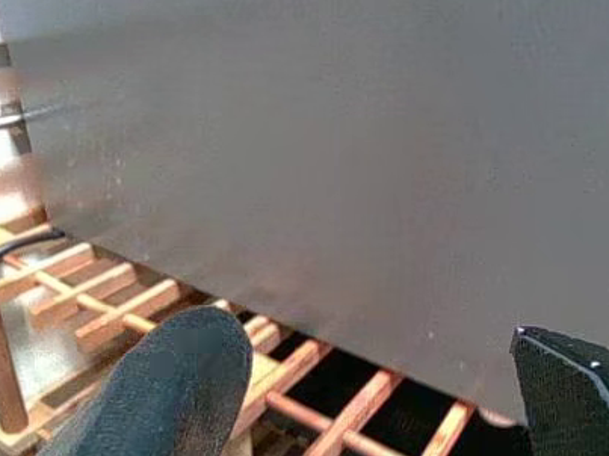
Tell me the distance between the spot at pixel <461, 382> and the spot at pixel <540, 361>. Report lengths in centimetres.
Taking depth into account, the spot at pixel <461, 382> and the spot at pixel <540, 361> are 23 cm apart.
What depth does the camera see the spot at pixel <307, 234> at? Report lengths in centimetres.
In camera coordinates, the spot at pixel <307, 234> has a depth of 33 cm.
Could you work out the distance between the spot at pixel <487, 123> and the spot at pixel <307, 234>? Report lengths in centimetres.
The real-world distance between the spot at pixel <487, 123> and the spot at pixel <307, 234> is approximately 12 cm.
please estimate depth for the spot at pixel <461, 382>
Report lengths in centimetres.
The camera is separated from the spot at pixel <461, 382> by 31 cm.
